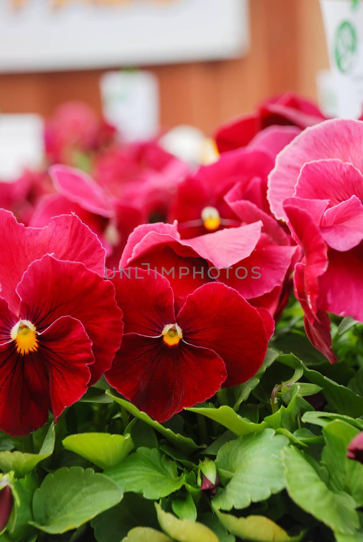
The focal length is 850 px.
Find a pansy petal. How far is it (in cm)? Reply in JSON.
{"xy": [75, 302], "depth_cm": 32.4}
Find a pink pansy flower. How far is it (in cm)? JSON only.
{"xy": [211, 258], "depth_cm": 34.4}
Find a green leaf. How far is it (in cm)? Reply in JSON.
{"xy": [165, 432], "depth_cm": 33.0}
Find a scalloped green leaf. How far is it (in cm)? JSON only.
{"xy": [73, 499], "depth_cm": 31.4}
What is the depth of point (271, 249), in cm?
36.4
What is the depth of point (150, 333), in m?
0.342
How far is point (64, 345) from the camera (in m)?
0.324
